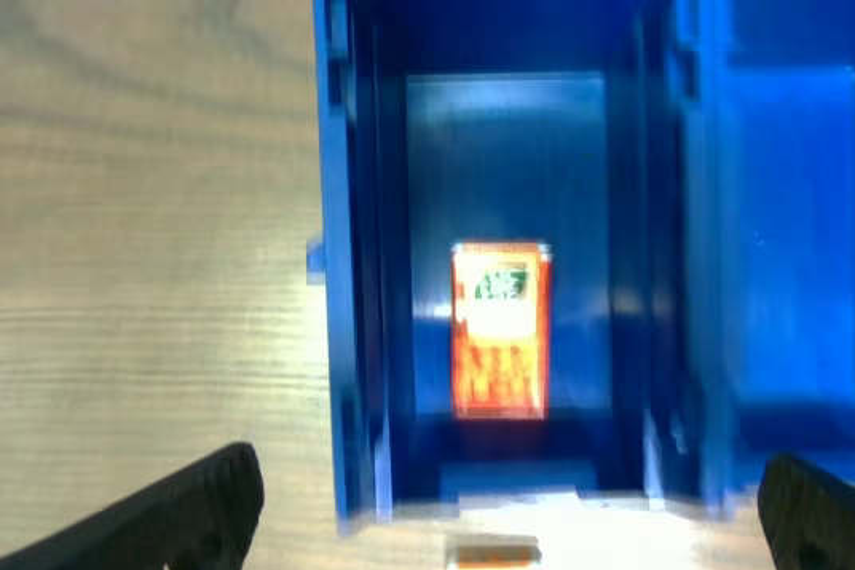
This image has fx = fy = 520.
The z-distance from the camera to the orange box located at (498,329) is 7 in.
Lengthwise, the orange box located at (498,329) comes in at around 2 in.
